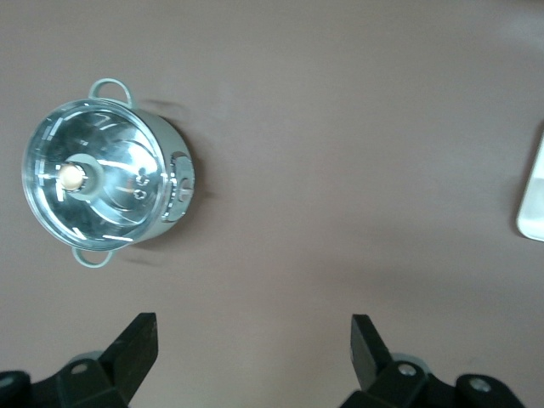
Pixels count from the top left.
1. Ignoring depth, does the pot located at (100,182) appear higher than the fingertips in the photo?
Yes.
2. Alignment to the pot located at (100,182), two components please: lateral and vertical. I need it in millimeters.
251 millimeters left, 71 millimeters up.
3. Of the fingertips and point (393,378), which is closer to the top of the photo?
The fingertips.
